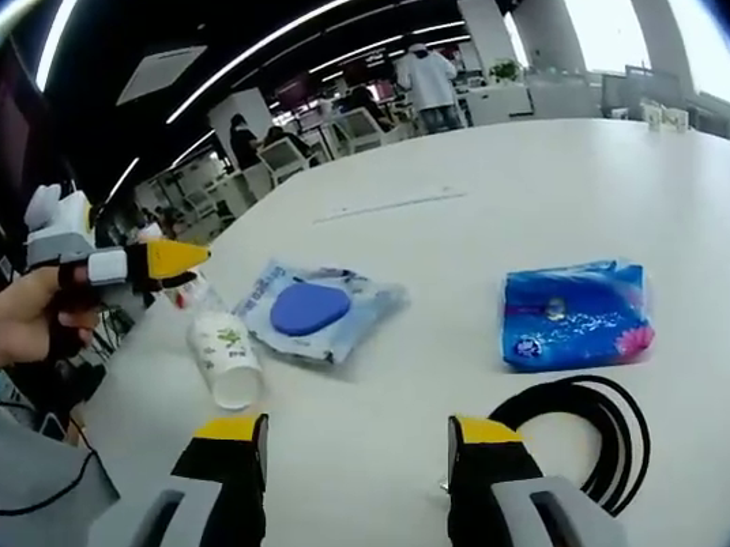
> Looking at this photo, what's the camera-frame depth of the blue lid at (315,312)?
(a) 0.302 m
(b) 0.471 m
(a) 0.302 m
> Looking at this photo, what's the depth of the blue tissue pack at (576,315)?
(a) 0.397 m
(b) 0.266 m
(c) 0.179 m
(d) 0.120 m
(c) 0.179 m
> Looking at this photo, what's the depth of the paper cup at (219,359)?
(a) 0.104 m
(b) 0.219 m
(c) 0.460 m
(b) 0.219 m
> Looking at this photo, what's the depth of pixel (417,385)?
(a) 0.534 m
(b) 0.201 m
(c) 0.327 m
(b) 0.201 m
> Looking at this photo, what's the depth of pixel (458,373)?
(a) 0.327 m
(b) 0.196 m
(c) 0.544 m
(b) 0.196 m
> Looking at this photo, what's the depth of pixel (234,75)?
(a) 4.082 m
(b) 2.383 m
(a) 4.082 m
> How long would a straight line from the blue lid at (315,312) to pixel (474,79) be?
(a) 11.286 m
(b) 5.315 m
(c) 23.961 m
(b) 5.315 m
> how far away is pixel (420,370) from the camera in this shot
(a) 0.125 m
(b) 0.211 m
(b) 0.211 m
